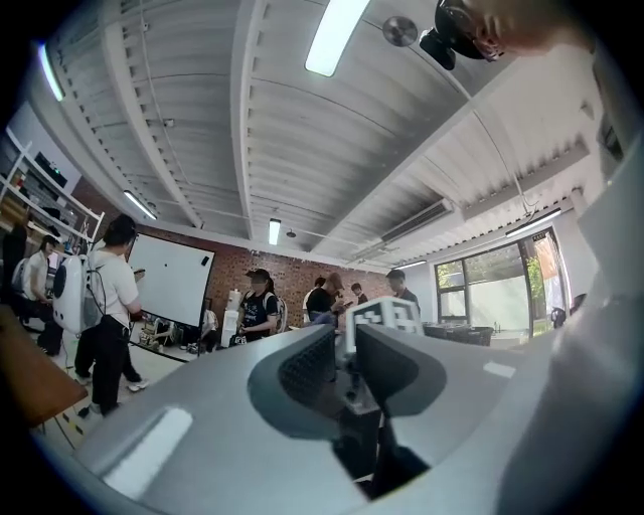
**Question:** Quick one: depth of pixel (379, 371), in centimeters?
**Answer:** The camera is 7.9 centimeters from pixel (379, 371).

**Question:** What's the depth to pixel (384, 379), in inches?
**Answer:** It's about 2.9 inches away.

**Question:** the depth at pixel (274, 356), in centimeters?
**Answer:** 6.4 centimeters.

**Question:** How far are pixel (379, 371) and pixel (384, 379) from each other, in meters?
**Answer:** Close to 0.006 meters.

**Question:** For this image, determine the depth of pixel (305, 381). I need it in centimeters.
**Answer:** Its depth is about 7.2 centimeters.

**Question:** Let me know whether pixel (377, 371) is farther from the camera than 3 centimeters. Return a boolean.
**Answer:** True

